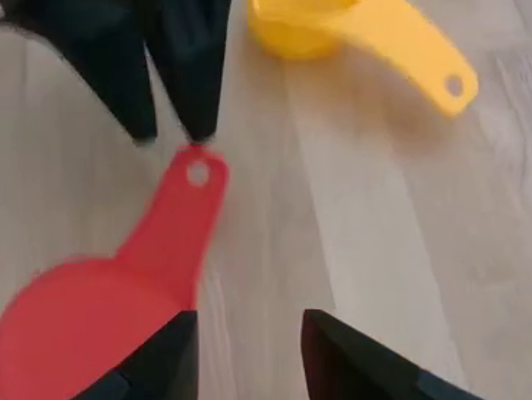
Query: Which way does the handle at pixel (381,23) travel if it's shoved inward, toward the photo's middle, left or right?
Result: left
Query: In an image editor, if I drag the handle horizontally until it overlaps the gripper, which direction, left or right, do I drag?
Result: left
